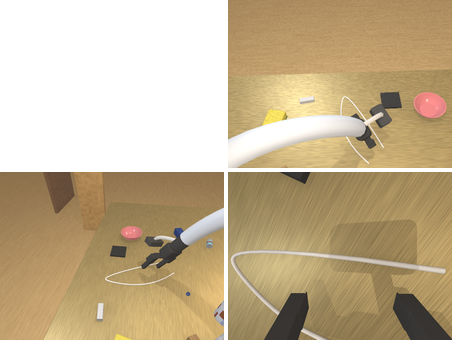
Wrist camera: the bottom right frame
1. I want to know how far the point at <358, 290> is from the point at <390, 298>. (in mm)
30 millimeters
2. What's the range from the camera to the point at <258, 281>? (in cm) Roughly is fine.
16 centimeters
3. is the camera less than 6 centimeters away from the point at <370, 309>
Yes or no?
no
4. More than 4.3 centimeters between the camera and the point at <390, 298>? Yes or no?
yes
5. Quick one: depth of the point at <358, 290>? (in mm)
113 millimeters
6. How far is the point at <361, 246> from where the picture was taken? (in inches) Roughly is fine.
4 inches
